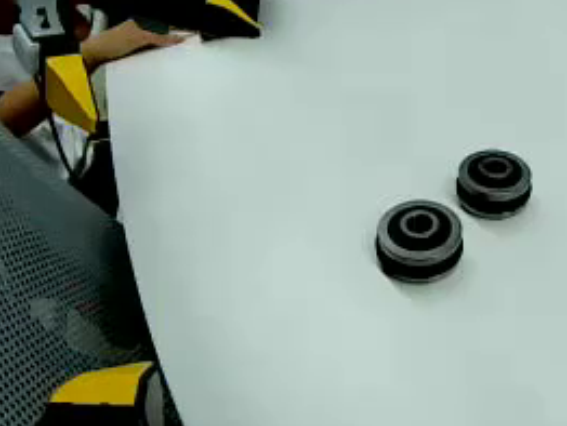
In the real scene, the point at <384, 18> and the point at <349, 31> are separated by 53 mm, point to point.
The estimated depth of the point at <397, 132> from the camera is 308 mm.
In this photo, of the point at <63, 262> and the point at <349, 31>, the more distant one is the point at <349, 31>.
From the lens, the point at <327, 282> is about 226 mm away.
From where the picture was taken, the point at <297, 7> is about 566 mm away.
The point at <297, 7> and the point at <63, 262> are 459 mm apart.
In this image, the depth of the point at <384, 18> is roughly 485 mm.
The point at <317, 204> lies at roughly 270 mm from the camera.
